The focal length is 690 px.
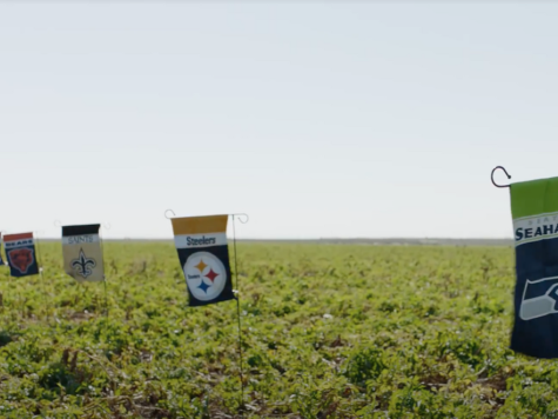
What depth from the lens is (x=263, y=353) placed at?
1179 centimetres

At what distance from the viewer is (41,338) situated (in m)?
13.5

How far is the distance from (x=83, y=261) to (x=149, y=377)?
16.9 ft

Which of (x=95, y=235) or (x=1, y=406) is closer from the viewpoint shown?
(x=1, y=406)

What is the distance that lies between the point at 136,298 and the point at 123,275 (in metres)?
6.89

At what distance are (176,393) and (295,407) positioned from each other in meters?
1.91

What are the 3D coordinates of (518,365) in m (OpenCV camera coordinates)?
(3.67, 2.39, 10.43)

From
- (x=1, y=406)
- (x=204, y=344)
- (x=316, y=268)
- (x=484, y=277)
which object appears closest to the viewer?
(x=1, y=406)

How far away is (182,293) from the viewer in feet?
65.7

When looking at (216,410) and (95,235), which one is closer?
(216,410)

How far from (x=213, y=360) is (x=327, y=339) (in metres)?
2.36

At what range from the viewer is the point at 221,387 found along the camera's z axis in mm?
10108

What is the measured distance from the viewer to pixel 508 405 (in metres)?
8.48

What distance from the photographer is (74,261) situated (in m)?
15.4

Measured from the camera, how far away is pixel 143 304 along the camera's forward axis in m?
17.7

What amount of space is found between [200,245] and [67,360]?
3148 mm

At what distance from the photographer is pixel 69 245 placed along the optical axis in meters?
15.4

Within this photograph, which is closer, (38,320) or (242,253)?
(38,320)

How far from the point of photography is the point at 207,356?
12.3 meters

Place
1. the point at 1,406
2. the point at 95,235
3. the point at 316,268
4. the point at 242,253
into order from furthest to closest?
the point at 242,253
the point at 316,268
the point at 95,235
the point at 1,406

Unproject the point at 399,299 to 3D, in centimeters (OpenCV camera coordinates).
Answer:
(310, 230, 1751)

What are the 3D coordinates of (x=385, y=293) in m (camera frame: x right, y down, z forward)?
(3.01, 2.37, 19.25)

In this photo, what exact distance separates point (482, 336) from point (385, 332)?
181cm
